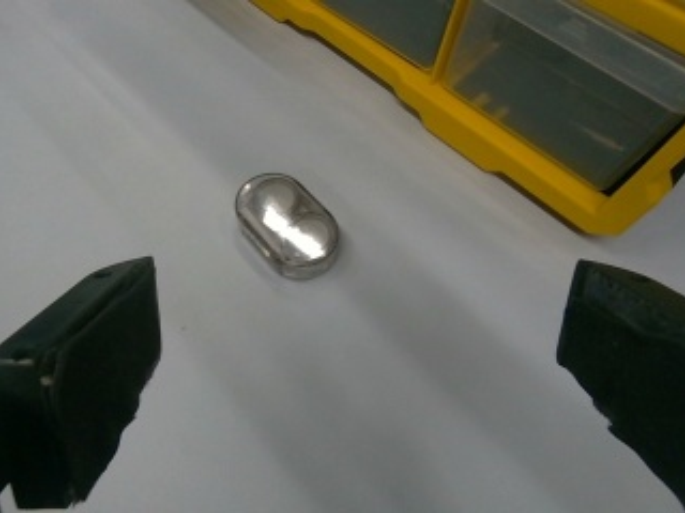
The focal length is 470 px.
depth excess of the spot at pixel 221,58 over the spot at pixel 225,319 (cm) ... 9.0
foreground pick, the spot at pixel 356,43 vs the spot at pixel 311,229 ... spot at pixel 311,229
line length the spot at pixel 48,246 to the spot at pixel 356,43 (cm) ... 22.9
